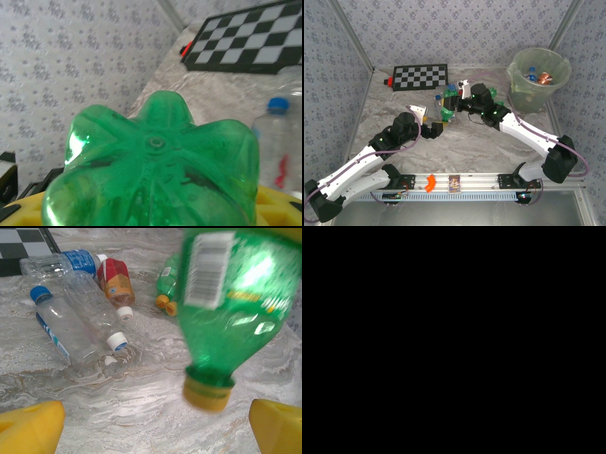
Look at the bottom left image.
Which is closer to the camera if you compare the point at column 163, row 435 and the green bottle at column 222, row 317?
green bottle at column 222, row 317
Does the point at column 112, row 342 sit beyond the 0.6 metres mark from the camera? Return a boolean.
false
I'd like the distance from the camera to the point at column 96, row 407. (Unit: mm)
284
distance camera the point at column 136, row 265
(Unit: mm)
492
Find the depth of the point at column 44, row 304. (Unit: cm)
28.7
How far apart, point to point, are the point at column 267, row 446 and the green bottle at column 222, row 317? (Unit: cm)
6.0
